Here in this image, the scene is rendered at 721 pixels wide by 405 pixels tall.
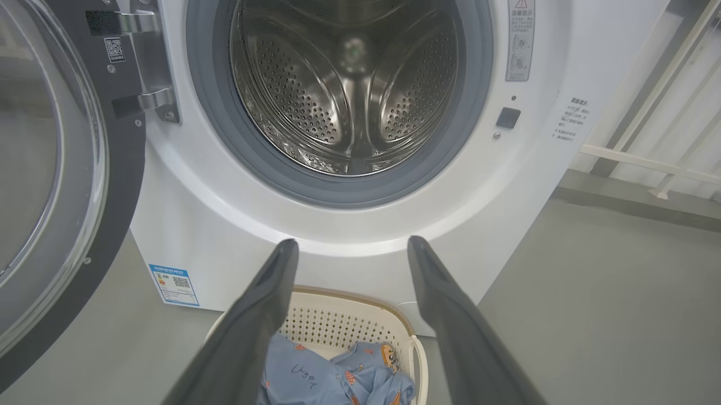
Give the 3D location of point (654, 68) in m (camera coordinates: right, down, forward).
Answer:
(1.140, -0.519, 1.033)

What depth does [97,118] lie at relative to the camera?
229 mm

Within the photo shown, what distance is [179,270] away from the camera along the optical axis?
439 millimetres

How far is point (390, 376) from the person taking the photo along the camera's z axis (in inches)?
14.90

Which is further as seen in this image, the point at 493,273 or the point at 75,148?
the point at 493,273

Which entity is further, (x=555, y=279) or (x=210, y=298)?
(x=555, y=279)

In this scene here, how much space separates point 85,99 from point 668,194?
1.939 metres

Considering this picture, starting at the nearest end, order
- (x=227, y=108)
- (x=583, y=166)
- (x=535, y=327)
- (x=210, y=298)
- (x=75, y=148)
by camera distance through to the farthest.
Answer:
(x=75, y=148) → (x=227, y=108) → (x=210, y=298) → (x=535, y=327) → (x=583, y=166)

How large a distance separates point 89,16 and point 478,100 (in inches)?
14.17

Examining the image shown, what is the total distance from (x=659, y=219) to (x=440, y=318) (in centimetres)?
167.9

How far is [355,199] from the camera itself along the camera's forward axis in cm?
38.2

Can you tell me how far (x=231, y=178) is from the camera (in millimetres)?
361

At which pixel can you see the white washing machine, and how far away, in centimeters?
[214, 235], 39.6 centimeters

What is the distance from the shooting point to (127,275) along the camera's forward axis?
55.1cm

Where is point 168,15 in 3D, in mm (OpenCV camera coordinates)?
(-185, -177, 257)

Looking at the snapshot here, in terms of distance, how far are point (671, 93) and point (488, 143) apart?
146.3cm

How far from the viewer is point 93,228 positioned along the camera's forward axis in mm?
247

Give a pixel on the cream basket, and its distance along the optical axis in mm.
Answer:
[343, 317], 469 mm

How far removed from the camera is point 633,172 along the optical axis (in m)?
1.317
